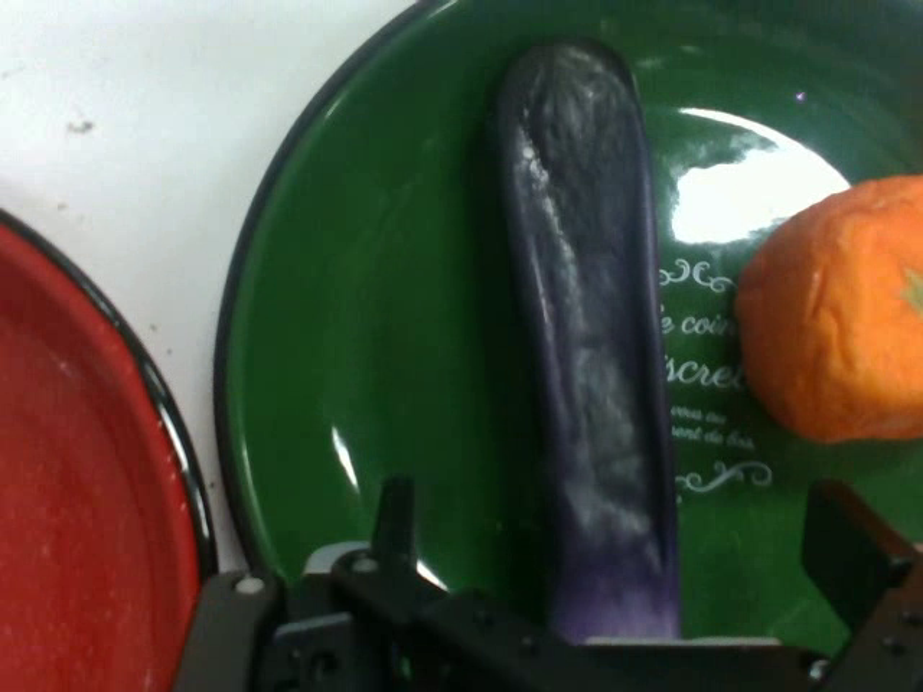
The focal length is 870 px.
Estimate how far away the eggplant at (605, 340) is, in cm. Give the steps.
Physical span ≈ 3.0 cm
Opposite edges: (533, 347), (660, 335)
Span in the image = √((660 − 533)² + (347 − 335)²) = 128 px
Depth = focal length × physical span / span in the image = 870 × 3.0 / 128 = 20.4 cm
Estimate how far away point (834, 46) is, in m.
0.241
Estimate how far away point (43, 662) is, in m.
0.232
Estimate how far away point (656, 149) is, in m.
0.247
